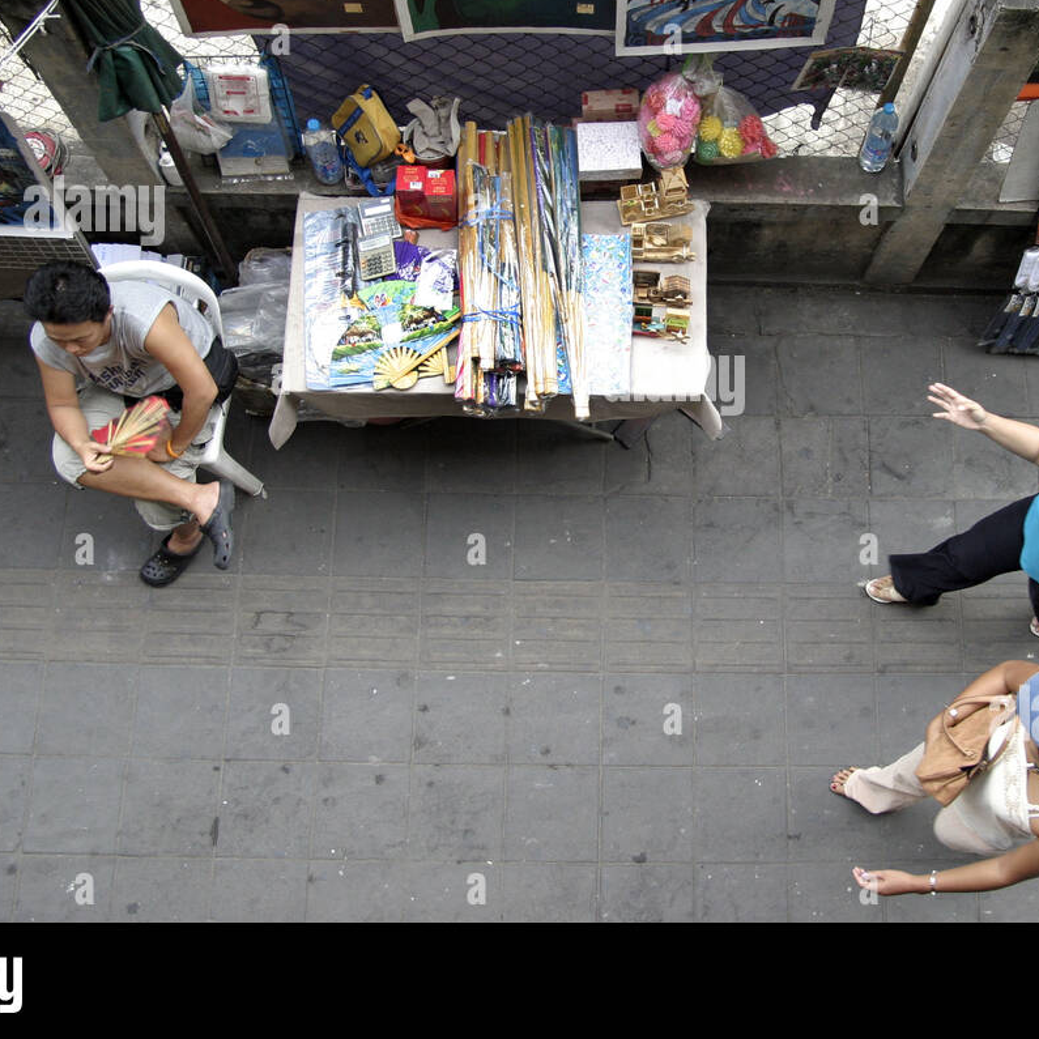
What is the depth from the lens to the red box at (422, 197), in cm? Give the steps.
Edges: (425, 165), (425, 228)
Actual size across the view ≈ 27.3 cm
Size in the image = 228 - 165 = 63 px
Focal length ≈ 1240 px
Distance = focal length × actual size / size in the image = 1240 × 27.3 / 63 = 537.3 cm
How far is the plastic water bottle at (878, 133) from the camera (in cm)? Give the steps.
Edges: (891, 102), (868, 172)
Actual size across the view ≈ 35.2 cm
Size in the image = √((891 - 868)² + (172 - 102)²) = 74 px
Distance = focal length × actual size / size in the image = 1240 × 35.2 / 74 = 589.8 cm
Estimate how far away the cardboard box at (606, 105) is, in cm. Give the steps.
Edges: (580, 105), (640, 103)
Actual size across the view ≈ 26.9 cm
Size in the image = √((640 - 580)² + (105 - 103)²) = 60 px
Distance = focal length × actual size / size in the image = 1240 × 26.9 / 60 = 555.9 cm
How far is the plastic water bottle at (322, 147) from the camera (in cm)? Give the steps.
Edges: (311, 117), (333, 185)
Actual size across the view ≈ 32.1 cm
Size in the image = √((333 - 311)² + (185 - 117)²) = 71 px
Distance = focal length × actual size / size in the image = 1240 × 32.1 / 71 = 560.6 cm
